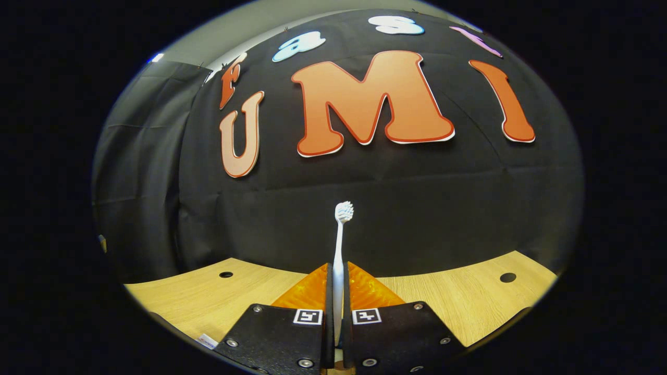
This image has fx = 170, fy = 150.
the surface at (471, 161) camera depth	10.1 in
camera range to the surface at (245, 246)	21.0 in
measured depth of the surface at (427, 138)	11.0 in
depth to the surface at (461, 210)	11.3 in
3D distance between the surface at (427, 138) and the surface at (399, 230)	9.1 in
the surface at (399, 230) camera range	13.6 in
